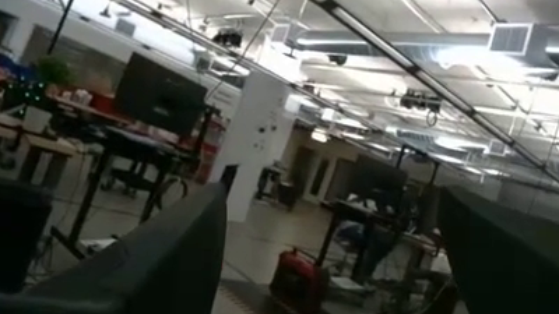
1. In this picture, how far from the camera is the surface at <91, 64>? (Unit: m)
Around 4.687 m
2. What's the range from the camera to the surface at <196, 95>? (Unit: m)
Around 3.456 m
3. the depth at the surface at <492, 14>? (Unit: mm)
Around 3554 mm
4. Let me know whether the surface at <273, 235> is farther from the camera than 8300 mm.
No
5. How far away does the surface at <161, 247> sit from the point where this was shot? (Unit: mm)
Around 74 mm
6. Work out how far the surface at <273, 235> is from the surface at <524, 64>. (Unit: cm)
Around 297.4 cm
